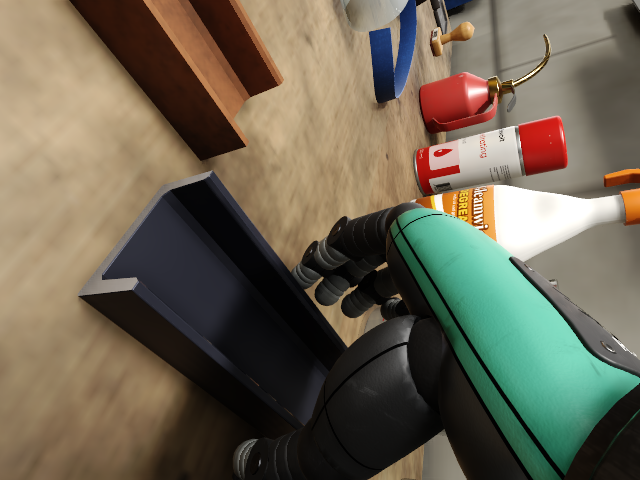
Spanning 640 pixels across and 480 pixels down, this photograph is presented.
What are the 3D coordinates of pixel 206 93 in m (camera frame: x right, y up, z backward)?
(-0.047, 0.061, -0.169)

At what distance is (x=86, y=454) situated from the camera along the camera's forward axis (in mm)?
137

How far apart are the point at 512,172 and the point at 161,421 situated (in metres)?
0.48

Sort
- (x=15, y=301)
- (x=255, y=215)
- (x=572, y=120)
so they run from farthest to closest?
1. (x=572, y=120)
2. (x=255, y=215)
3. (x=15, y=301)

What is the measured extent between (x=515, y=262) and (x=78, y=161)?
0.487ft

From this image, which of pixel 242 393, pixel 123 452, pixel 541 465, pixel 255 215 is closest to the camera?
pixel 541 465

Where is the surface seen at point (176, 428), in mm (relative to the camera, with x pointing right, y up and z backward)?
(-60, -78, -169)

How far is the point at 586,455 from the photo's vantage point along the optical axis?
0.199ft

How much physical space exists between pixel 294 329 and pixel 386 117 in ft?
1.05

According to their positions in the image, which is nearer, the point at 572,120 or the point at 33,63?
the point at 33,63

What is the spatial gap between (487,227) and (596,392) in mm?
361

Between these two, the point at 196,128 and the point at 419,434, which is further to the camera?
the point at 196,128

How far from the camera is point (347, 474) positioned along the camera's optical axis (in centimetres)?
10.8

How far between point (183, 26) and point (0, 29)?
82 mm

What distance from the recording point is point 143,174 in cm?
17.1

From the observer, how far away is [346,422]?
0.10m

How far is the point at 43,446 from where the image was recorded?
125mm

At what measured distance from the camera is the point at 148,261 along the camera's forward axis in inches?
6.32

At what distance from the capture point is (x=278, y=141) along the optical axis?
26.5 centimetres

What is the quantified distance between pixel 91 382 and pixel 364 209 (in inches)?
10.86

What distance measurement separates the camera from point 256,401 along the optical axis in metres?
0.17

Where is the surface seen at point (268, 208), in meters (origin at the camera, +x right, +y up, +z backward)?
(-0.031, 0.019, -0.245)

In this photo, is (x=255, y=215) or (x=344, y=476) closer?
(x=344, y=476)
